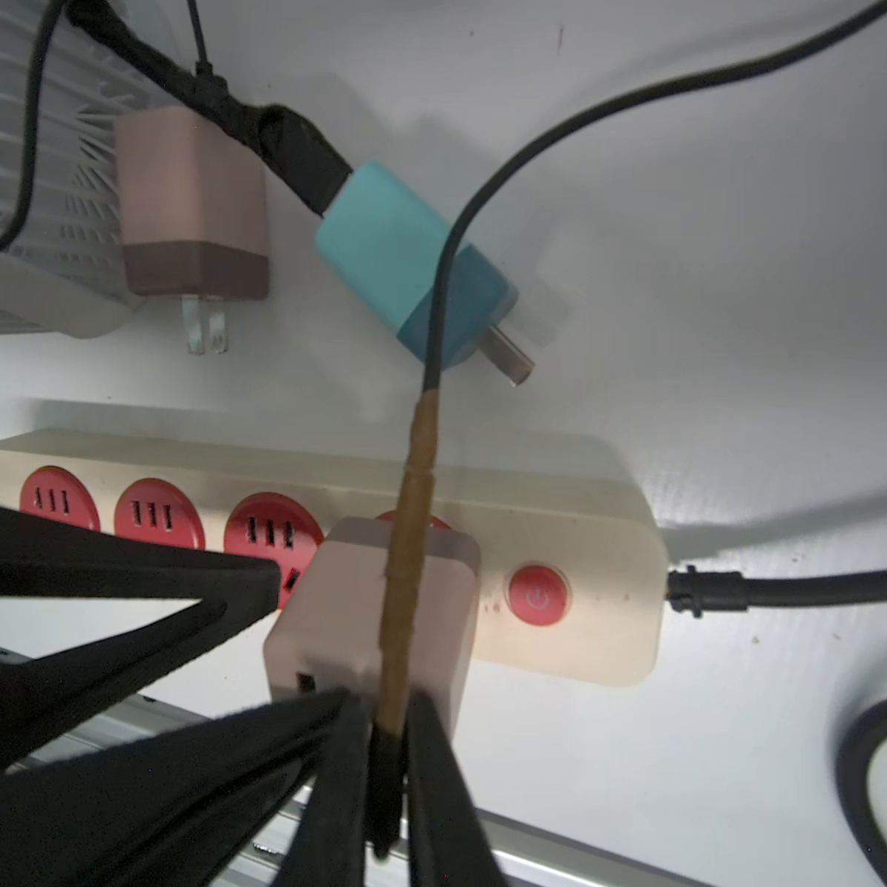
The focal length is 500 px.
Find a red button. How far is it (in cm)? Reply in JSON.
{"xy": [537, 596], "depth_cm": 13.7}
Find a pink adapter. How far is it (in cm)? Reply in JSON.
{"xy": [339, 614], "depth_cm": 10.4}
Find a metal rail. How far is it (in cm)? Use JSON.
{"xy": [571, 856], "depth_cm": 18.4}
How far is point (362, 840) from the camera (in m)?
0.069
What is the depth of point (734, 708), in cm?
15.4
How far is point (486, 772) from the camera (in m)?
0.188
